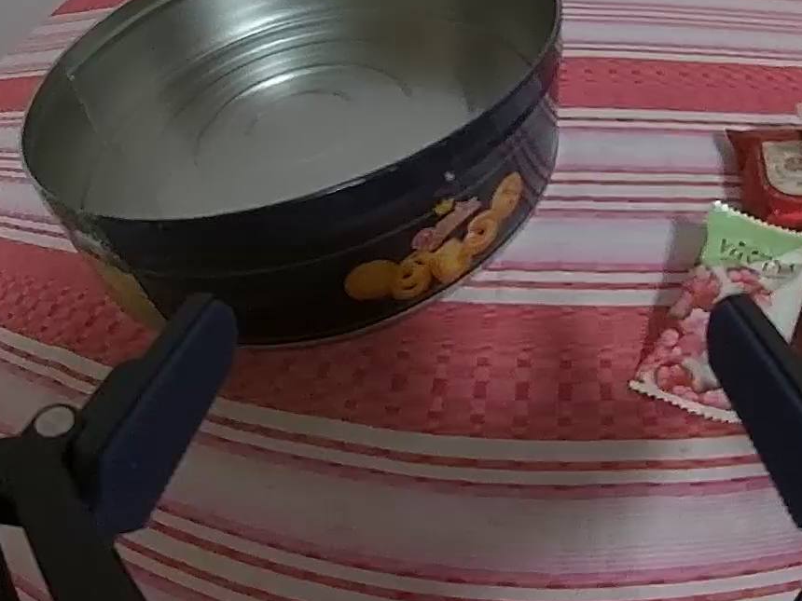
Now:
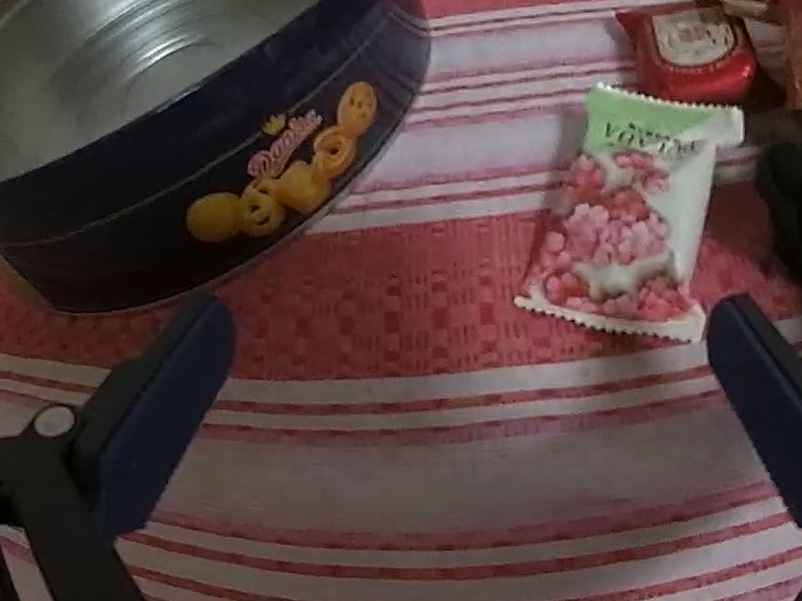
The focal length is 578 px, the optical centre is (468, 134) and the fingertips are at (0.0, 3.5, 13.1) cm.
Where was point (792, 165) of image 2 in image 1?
out of view
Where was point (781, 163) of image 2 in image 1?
out of view
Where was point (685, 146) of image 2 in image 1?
[785, 268]
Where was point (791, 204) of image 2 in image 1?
out of view
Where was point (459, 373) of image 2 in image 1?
[580, 441]
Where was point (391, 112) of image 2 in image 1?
[527, 199]
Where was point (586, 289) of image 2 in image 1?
[690, 380]
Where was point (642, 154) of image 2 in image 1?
[749, 270]
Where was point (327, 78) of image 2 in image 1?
[492, 170]
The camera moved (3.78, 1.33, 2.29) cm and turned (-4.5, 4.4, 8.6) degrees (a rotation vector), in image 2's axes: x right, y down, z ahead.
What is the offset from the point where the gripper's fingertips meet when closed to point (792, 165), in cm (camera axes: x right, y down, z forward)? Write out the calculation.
In image 1: out of view, so can't triangulate
Depth: about 14.9 cm
Right of the camera: about 9.4 cm
Down from the camera: about 0.9 cm
Offset = (right, down, depth) - fingertips = (9.4, 0.9, 14.9) - (0.0, 3.5, 13.1) = (9.4, -2.6, 1.8) cm
Between the fingers? no
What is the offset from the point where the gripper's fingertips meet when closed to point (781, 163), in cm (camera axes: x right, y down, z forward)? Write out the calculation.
In image 1: out of view, so can't triangulate
Depth: about 15.2 cm
Right of the camera: about 9.2 cm
Down from the camera: about 0.9 cm
Offset = (right, down, depth) - fingertips = (9.2, 0.9, 15.2) - (0.0, 3.5, 13.1) = (9.2, -2.6, 2.1) cm
Between the fingers? no
